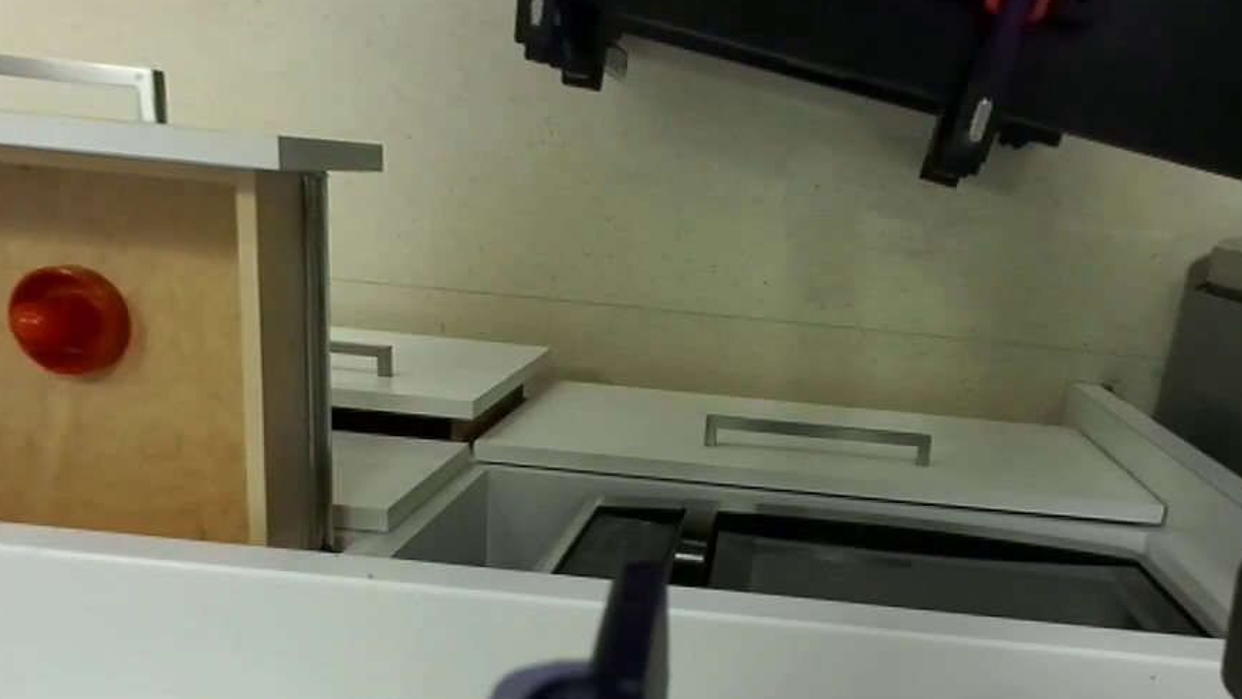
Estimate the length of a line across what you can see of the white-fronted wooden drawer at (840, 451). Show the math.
True span ≈ 70.6 cm
Endpoints: (504, 421), (1131, 478)
Span in the image = sqrt((1131 - 504)^2 + (478 - 421)^2) = 630 px
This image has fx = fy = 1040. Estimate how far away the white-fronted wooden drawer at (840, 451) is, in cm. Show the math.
Depth = focal length * true span / span in the image = 1040 * 70.6 / 630 = 116.5 cm
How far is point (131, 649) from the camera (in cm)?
62.6
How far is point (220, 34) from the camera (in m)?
1.433
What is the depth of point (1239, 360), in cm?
127.6
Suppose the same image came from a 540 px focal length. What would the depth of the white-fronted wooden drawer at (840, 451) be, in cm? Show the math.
Depth = focal length * true span / span in the image = 540 * 70.6 / 630 = 60.5 cm
